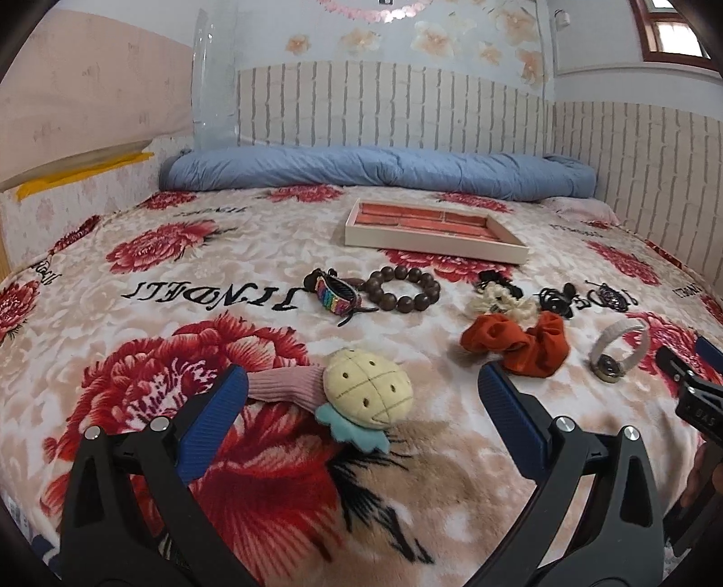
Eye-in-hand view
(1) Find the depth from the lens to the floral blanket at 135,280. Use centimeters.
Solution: 33 cm
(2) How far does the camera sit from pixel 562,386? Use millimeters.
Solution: 184 mm
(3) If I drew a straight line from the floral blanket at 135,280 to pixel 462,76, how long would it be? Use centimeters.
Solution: 163 cm
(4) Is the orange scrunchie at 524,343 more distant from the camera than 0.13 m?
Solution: yes
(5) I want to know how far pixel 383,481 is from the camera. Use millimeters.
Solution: 132 mm
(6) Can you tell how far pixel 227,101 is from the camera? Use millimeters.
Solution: 1115 mm
